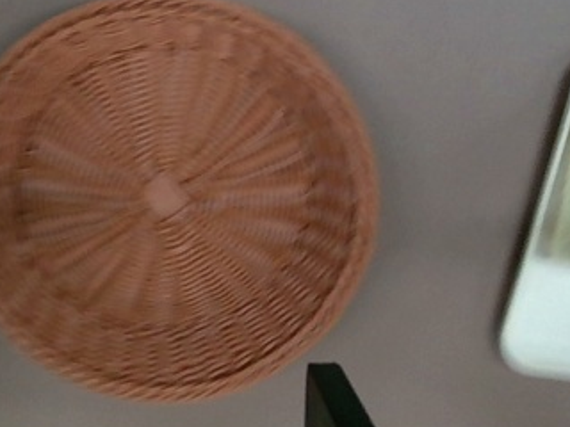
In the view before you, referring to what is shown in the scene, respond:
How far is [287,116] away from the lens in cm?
49.5

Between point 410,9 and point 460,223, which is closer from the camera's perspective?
point 410,9

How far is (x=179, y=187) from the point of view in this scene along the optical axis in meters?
0.505

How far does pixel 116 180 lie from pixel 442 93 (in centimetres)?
24.9

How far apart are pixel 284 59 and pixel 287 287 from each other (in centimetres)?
17.5

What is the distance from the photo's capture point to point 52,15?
46.1 cm

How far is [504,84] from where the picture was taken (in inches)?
20.76

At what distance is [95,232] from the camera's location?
508mm

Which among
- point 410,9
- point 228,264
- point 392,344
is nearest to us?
point 410,9

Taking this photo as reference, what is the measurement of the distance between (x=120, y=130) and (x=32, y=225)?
0.098 m

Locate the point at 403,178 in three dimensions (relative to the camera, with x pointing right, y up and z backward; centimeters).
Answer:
(8.8, 2.8, -54.2)

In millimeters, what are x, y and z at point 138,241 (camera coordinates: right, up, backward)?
(-111, -21, -516)

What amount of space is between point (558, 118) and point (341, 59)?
0.172m

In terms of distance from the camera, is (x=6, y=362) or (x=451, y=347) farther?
(x=451, y=347)

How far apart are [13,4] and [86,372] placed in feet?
0.890

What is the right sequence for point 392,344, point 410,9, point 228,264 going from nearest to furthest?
1. point 410,9
2. point 228,264
3. point 392,344

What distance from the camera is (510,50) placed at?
20.44 inches

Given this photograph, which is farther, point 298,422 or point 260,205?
point 298,422

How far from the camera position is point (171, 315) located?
0.537 meters

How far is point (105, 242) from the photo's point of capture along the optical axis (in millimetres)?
512

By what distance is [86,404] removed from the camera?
0.572 metres

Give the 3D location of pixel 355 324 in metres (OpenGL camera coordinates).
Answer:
(0.054, -0.088, -0.579)

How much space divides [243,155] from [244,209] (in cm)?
4.1
